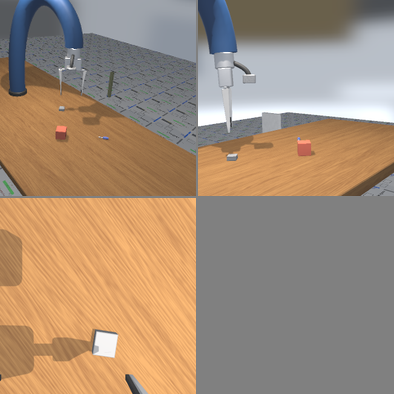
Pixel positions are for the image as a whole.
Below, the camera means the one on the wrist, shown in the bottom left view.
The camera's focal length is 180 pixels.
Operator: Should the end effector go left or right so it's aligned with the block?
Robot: Right
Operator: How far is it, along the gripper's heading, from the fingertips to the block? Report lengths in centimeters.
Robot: About 6.3 cm
